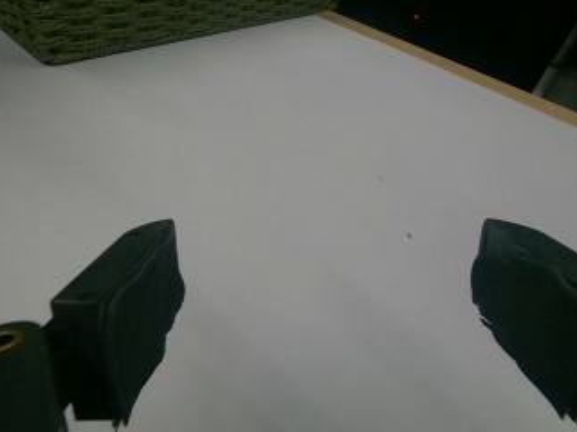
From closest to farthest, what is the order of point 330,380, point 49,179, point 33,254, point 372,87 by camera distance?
point 330,380
point 33,254
point 49,179
point 372,87

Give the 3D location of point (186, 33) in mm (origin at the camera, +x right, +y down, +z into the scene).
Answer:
(-99, -178, 381)

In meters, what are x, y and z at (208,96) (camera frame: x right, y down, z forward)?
(-0.063, -0.094, 0.309)

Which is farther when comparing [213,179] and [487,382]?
[213,179]

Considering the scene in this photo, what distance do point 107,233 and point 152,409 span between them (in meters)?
0.09

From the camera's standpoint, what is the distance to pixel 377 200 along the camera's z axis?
9.58 inches

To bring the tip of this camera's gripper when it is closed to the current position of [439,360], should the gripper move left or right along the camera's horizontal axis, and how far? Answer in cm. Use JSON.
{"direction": "right", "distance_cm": 5.6}

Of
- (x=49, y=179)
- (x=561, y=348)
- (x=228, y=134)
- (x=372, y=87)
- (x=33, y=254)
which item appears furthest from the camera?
(x=372, y=87)

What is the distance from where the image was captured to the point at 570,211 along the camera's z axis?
26.4 centimetres

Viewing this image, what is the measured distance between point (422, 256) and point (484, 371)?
0.07 m

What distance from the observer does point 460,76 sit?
0.46 metres

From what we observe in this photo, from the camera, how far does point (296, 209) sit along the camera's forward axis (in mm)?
227

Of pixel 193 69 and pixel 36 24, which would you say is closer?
pixel 36 24

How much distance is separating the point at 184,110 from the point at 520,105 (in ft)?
1.06

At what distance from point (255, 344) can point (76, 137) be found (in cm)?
17.9

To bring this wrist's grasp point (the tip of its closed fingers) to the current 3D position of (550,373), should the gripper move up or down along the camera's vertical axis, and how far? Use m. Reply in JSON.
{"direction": "down", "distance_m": 0.023}

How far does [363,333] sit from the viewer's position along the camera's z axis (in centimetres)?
17.4

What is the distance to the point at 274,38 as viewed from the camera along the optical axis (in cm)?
41.7

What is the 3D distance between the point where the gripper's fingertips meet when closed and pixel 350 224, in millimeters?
115

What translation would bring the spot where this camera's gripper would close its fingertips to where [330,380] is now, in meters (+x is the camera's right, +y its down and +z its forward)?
(0.007, 0.060, 0.045)

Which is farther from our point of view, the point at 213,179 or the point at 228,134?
the point at 228,134

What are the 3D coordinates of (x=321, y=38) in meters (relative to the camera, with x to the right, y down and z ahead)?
(0.038, -0.200, 0.439)

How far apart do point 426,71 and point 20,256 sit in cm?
39.6

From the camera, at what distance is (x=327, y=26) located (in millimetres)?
472

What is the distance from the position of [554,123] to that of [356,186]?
0.810 feet

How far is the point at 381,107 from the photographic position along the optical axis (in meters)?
0.34

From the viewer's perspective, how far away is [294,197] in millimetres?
235
